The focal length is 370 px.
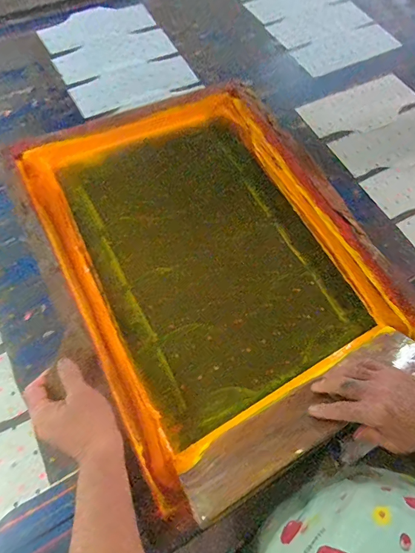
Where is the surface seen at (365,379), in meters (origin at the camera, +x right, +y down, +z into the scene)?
(0.201, 0.131, 0.449)

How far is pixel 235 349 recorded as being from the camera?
0.586 meters

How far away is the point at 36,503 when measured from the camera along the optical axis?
496 millimetres

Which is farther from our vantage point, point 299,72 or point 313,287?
point 299,72

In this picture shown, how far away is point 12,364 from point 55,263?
170 millimetres

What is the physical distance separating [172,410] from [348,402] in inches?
9.94

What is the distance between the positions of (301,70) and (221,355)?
0.738 m

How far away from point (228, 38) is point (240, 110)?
34.4cm

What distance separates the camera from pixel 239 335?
23.65 inches

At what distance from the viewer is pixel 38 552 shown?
1.561 feet

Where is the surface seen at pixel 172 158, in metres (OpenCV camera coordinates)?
(-0.068, -0.233, 0.762)

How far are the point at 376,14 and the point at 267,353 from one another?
4.084ft

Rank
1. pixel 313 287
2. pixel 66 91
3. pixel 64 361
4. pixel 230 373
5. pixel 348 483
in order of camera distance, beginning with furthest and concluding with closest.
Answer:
pixel 66 91
pixel 313 287
pixel 230 373
pixel 64 361
pixel 348 483

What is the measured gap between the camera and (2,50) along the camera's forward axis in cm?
101.2

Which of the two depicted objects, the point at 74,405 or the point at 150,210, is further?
the point at 150,210

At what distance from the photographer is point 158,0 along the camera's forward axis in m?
1.209

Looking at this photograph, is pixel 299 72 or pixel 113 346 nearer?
pixel 113 346

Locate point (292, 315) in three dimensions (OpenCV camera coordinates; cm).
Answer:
(14.5, 6.8, 61.5)

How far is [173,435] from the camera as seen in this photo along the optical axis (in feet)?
1.734

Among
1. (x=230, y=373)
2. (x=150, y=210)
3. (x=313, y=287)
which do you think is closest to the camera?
(x=230, y=373)

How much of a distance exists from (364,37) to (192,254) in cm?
86.0

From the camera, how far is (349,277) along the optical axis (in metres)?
0.644

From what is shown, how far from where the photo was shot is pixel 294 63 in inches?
36.52
